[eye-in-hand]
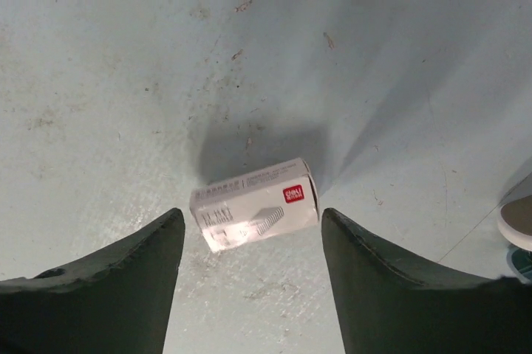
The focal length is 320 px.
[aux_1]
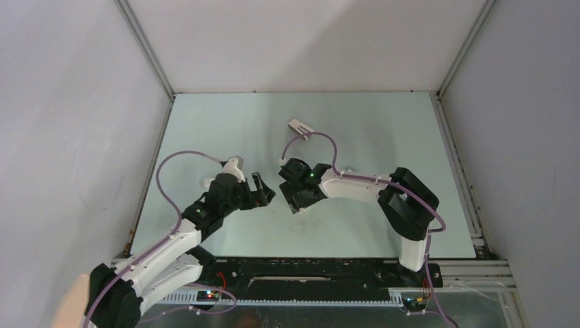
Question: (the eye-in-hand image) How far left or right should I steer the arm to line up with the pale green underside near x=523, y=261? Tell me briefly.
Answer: Probably 14.4 cm right.

